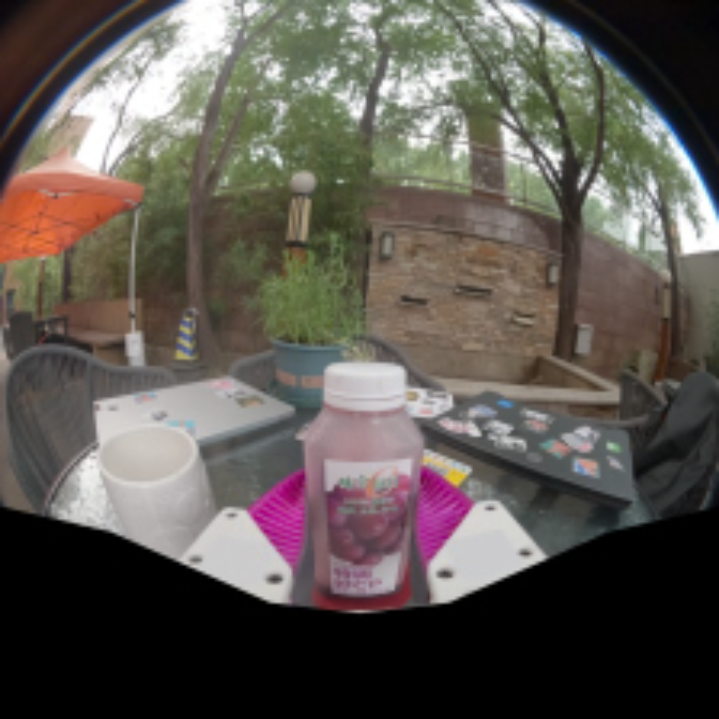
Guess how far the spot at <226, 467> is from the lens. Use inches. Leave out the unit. 11.4
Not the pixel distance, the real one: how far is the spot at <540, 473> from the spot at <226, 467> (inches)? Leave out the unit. 15.5
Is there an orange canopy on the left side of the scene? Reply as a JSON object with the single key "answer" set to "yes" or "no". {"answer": "yes"}
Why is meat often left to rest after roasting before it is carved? Resting helps the meat hold on to its juices so that less runs out when it is cut.
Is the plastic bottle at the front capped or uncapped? Capped
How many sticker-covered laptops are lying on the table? There are two sticker-covered laptops on the table.
